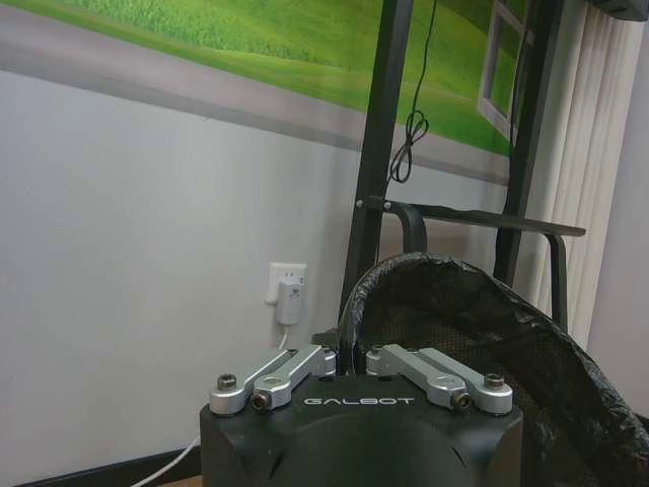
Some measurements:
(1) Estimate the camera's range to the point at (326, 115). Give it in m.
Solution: Roughly 0.825 m from the viewpoint.
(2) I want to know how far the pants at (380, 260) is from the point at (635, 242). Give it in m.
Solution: I can't spot any pants.
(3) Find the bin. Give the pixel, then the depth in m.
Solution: (487, 335), 0.310 m
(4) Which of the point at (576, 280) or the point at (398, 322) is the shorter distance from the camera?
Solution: The point at (398, 322) is closest.
